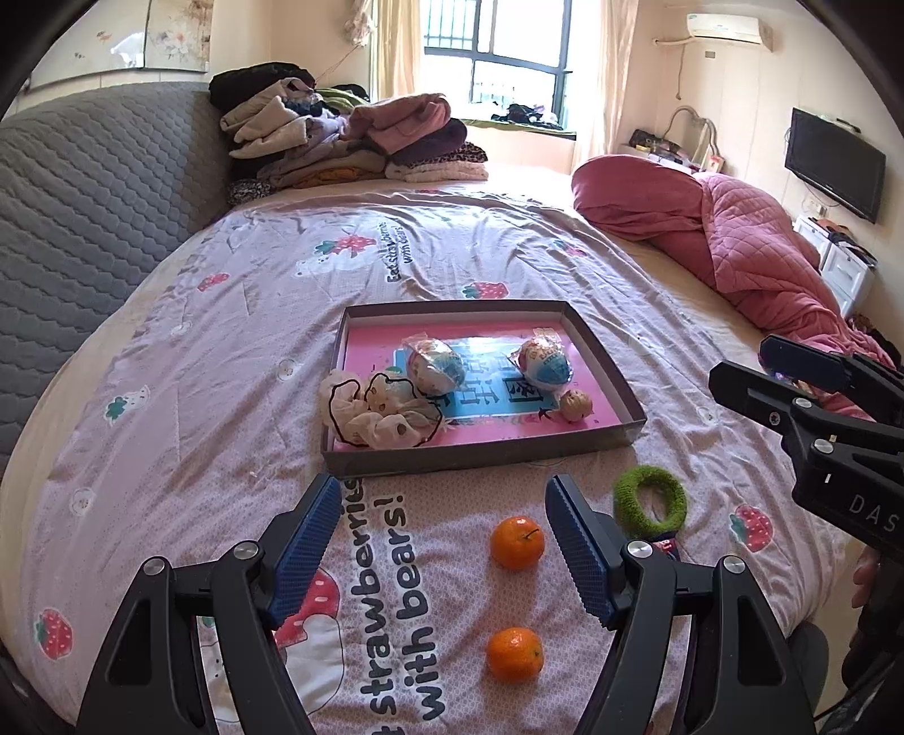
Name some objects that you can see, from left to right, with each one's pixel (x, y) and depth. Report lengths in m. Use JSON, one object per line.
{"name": "folded clothes pile", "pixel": [283, 131], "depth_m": 0.873}
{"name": "shallow rectangular box lid", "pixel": [416, 317], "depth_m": 0.444}
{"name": "plastic wrapped ball", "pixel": [435, 369], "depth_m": 0.317}
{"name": "plastic wrapped ball", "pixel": [543, 362], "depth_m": 0.336}
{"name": "plastic wrapped ball", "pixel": [575, 405], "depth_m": 0.318}
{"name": "green fuzzy ring", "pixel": [629, 513], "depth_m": 0.243}

